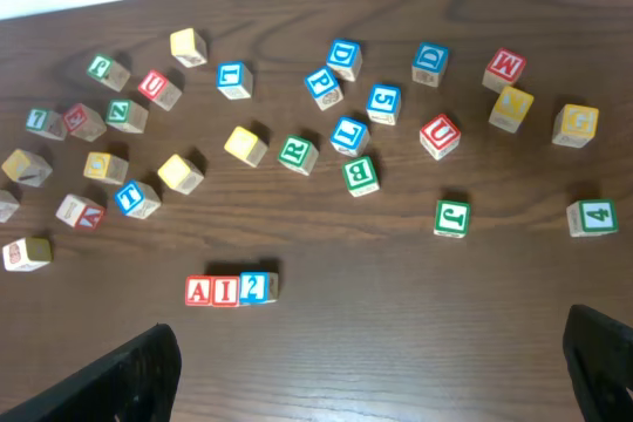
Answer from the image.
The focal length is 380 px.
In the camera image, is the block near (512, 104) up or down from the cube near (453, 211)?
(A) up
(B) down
(A) up
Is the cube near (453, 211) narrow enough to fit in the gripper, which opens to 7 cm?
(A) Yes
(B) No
(A) Yes
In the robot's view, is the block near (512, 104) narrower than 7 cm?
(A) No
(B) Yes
(B) Yes
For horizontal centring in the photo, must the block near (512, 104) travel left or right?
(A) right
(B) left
(B) left
